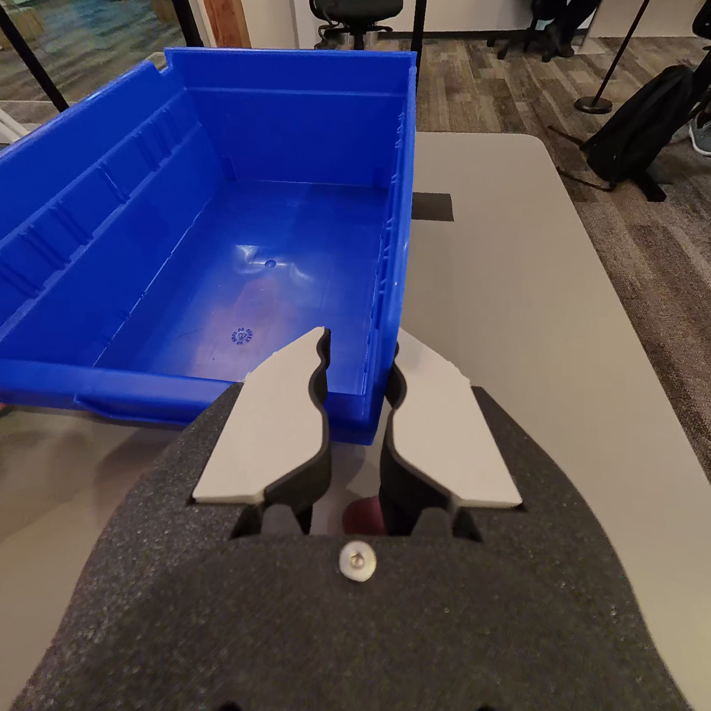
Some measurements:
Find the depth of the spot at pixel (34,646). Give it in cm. approximately 12.9 centimeters
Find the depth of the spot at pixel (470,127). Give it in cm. approximately 203.0 centimeters
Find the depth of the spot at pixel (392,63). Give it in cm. approximately 23.4 centimeters
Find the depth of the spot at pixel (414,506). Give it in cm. approximately 7.2 centimeters
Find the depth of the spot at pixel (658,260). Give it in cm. approximately 128.0 centimeters
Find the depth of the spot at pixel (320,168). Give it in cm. approximately 30.2 centimeters
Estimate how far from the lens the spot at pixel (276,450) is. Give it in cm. approximately 7.2 centimeters
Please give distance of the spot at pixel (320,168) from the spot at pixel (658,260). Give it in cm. approximately 166.8 centimeters
